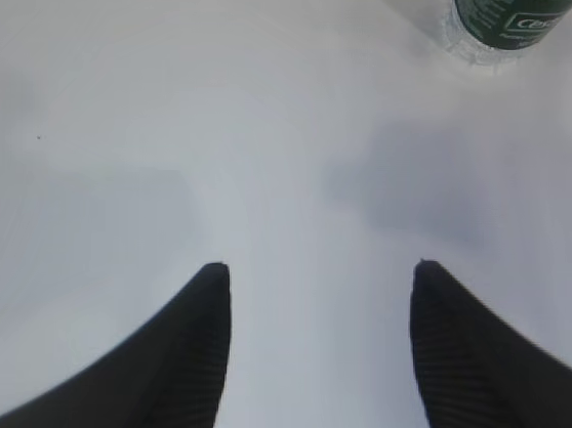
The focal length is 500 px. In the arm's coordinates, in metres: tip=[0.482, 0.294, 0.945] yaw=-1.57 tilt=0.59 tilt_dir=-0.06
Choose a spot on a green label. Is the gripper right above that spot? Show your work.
Green label: pixel (507, 17)
Spot straight below the gripper: (302, 289)
Error right in the image ≈ 0.105 m
Error up in the image ≈ 0.141 m
Image right, in the arm's axes = (cos(yaw), sin(yaw)) = (cos(-1.57), sin(-1.57)) = (0.001, -1.000)
Image up, in the arm's axes = (-sin(yaw), cos(yaw)) = (1.000, 0.001)
Move = error right × image right + error up × image up = 0.105 × (0.001, -1.000) + 0.141 × (1.000, 0.001) = (0.141, -0.105) m
Goal = tip + move = (0.482, 0.294) + (0.141, -0.105) = (0.623, 0.189) m
Length of the move = √(0.141² + (-0.105)²) = 0.176 m
Lined up (within 0.02 m)? 0.176 ≥ 0.02, so no
